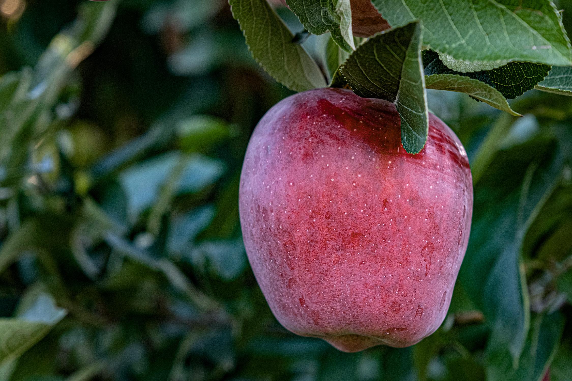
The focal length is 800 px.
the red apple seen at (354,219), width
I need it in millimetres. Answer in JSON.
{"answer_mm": 79}
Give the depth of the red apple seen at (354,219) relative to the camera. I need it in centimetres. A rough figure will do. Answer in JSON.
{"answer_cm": 26}
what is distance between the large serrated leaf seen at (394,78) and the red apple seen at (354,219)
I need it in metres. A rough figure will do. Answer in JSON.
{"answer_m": 0.05}
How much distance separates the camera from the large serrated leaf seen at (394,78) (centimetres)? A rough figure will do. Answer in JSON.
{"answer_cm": 25}
